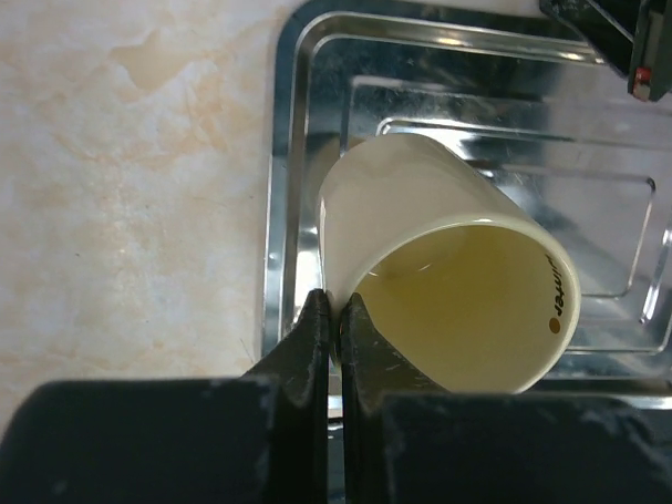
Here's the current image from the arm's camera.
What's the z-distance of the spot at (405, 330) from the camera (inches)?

7.3

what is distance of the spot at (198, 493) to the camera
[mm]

29

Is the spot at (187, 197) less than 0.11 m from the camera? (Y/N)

N

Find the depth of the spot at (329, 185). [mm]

200

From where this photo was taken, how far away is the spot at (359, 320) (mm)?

114

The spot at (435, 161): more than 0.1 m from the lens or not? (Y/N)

Y

